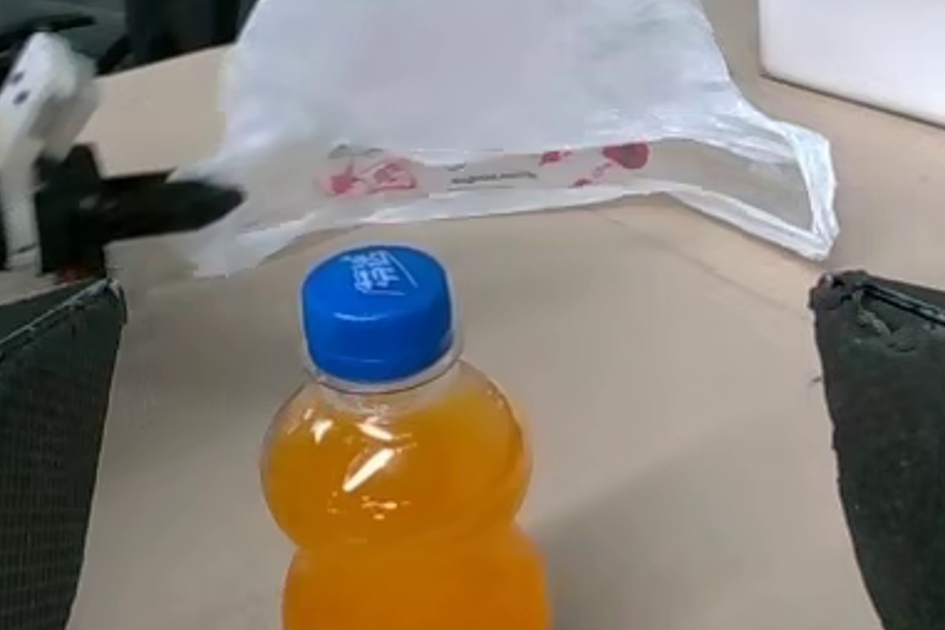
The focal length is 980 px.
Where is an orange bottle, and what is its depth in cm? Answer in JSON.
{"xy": [400, 554], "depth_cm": 18.4}
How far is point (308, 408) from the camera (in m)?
0.192
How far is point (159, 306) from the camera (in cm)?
46.9
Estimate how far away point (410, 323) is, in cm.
17.5
